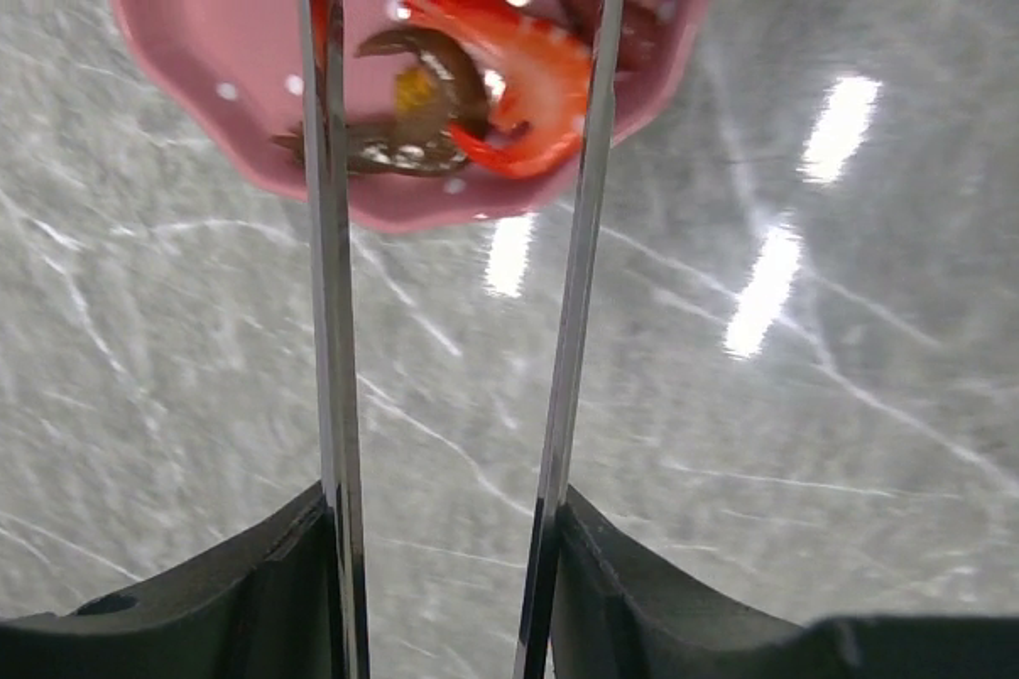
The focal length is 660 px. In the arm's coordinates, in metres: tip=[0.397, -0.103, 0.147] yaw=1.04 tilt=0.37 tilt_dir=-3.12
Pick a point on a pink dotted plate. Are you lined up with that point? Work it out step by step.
Pink dotted plate: pixel (225, 58)
Going straight down, the gripper lands at: (533, 275)
Offset right in the picture ~ -0.108 m
Offset up in the picture ~ 0.076 m
Picture right, in the arm's axes = (cos(yaw), sin(yaw)) = (cos(1.04), sin(1.04)) = (0.506, 0.862)
Picture up, in the arm's axes = (-sin(yaw), cos(yaw)) = (-0.862, 0.506)
Move = offset right * picture right + offset up * picture up = -0.108 * (0.506, 0.862) + 0.076 * (-0.862, 0.506) = (-0.120, -0.055) m
Goal = tip + move = (0.397, -0.103) + (-0.120, -0.055) = (0.277, -0.158) m
Distance to move = sqrt((-0.120)**2 + (-0.055)**2) = 0.132 m
Lined up (within 0.02 m)? 0.132 >= 0.02, so no
